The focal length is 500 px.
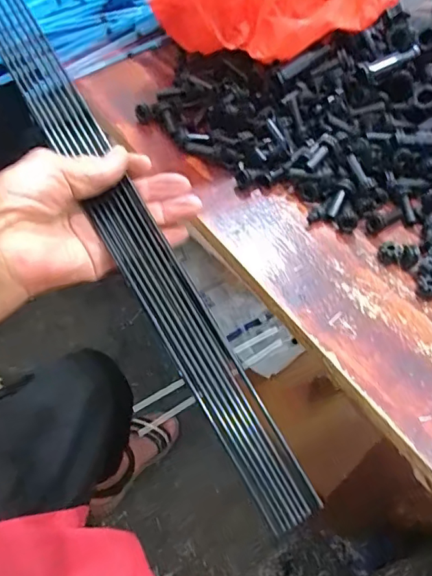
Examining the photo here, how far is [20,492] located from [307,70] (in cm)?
50.4

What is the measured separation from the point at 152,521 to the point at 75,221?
0.812 metres

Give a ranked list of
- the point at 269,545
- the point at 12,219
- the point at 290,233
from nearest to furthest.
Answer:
the point at 12,219, the point at 290,233, the point at 269,545

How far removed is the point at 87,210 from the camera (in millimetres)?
329

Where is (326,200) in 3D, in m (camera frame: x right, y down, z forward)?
(0.103, -0.081, 0.478)

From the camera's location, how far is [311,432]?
108.3 cm

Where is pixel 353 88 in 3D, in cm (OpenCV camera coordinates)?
(13.6, -19.5, 51.1)

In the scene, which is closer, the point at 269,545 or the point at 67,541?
the point at 67,541

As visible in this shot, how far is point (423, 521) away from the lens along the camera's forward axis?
0.762 metres

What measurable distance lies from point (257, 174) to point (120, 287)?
0.801m

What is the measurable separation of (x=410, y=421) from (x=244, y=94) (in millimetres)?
372

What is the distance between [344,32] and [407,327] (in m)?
0.323

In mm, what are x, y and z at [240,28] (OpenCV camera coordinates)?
(24, -246, 499)

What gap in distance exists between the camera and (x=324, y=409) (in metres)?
1.116

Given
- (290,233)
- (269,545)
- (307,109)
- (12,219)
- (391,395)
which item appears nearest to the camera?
(12,219)

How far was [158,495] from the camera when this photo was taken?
101.2cm

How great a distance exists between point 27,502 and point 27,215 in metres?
0.308

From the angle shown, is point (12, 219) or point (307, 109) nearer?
point (12, 219)

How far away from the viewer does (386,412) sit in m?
0.347

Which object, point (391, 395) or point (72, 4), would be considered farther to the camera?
point (72, 4)

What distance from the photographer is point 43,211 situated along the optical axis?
0.950 ft

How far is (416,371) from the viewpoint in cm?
36.8

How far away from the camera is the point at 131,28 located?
0.649 metres
